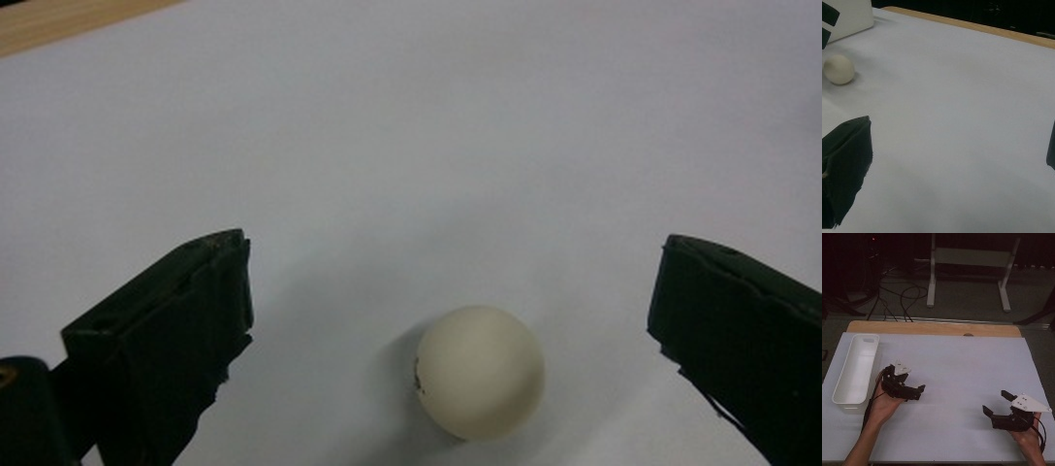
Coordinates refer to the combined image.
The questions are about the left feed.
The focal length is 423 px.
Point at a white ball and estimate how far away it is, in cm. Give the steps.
Location: (480, 371)
Edges: (480, 305), (480, 439)
Size in the image = 439 - 305 = 134 px
Physical size ≈ 3.9 cm
Distance = focal length × physical size / size in the image = 423 × 3.9 / 134 = 12.3 cm
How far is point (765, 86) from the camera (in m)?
0.246
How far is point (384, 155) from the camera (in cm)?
20.5
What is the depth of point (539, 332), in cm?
16.1
